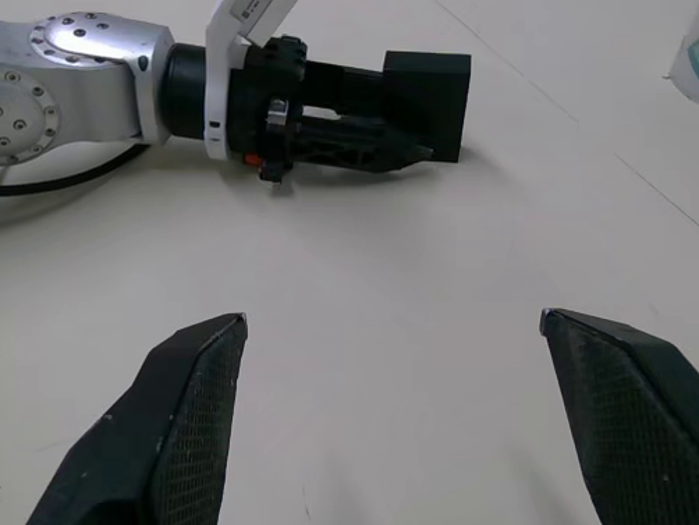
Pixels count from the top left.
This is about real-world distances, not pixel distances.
The spot at (685, 70) and the spot at (242, 188) are 295 millimetres apart.
Measured from the camera, the spot at (199, 245) is 266 millimetres away.
Of the spot at (378, 142) and the spot at (685, 70), the one sitting further away is the spot at (685, 70).
Taking the spot at (444, 412) as the reference, the spot at (336, 311) is farther away by 35 millimetres.
A straight line from the spot at (561, 297) to the spot at (336, 311) would be 101 millimetres long.
From the spot at (378, 142) to the spot at (444, 412) it is 140 millimetres.
Judging by eye, the spot at (242, 188) is 294 millimetres from the camera.
